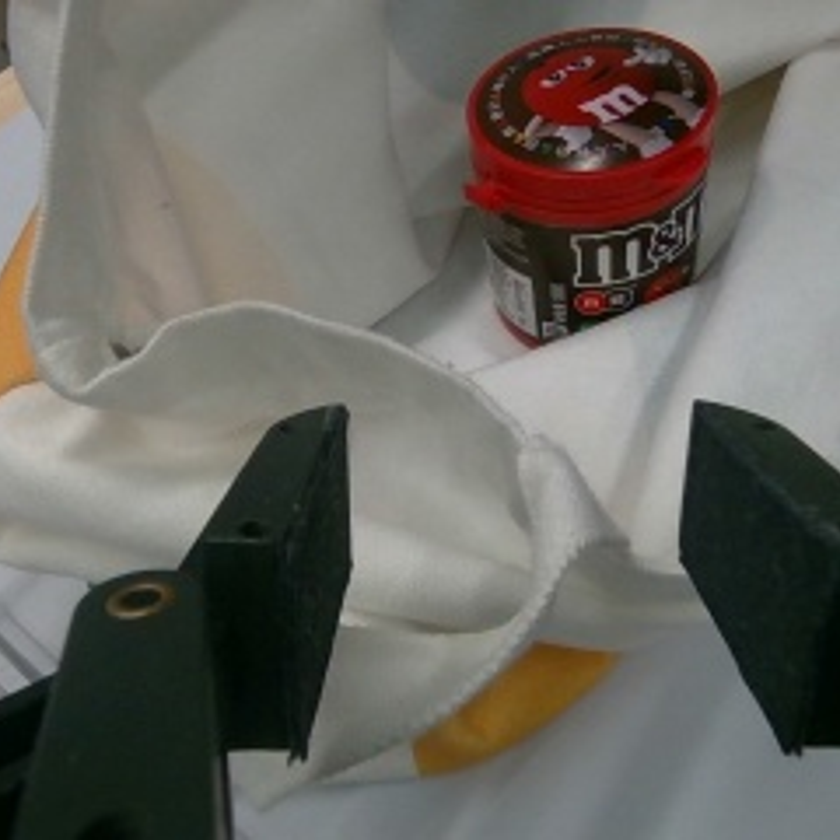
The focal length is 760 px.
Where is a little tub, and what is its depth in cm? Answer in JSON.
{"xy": [593, 180], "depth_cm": 17.9}
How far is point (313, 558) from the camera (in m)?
0.083
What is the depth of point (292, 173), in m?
0.228
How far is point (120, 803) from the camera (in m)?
0.047
